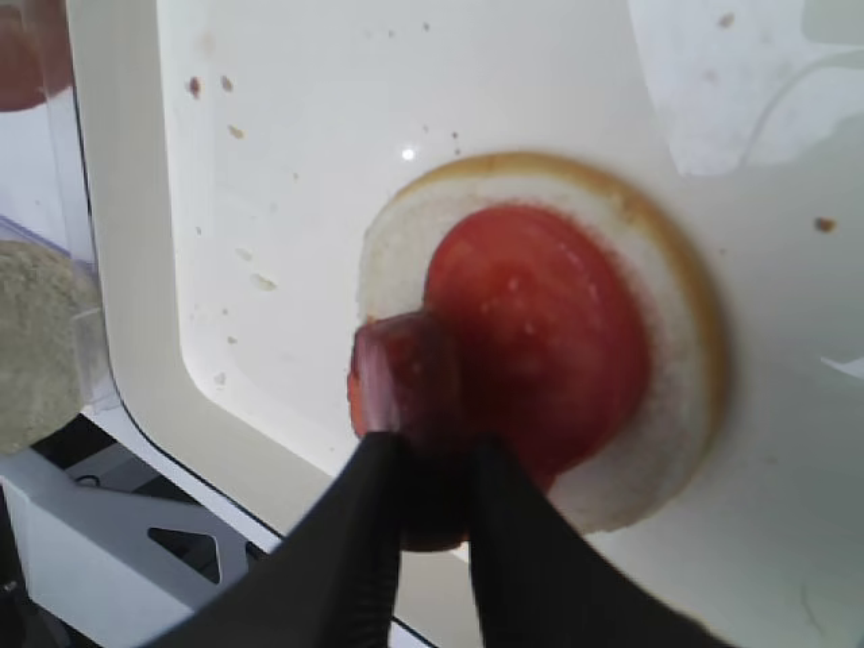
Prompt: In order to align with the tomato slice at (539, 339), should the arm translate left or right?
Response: Right

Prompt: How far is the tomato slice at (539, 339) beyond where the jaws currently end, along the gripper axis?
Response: 23 mm

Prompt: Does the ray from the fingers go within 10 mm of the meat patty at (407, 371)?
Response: No

